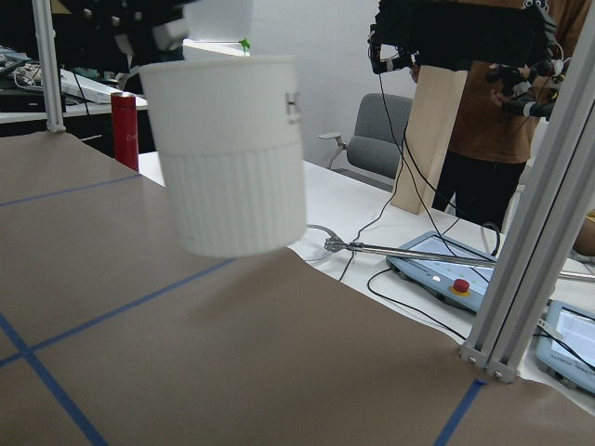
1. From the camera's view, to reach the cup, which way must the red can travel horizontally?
Right.
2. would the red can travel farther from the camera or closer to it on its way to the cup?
Closer.
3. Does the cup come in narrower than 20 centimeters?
Yes.
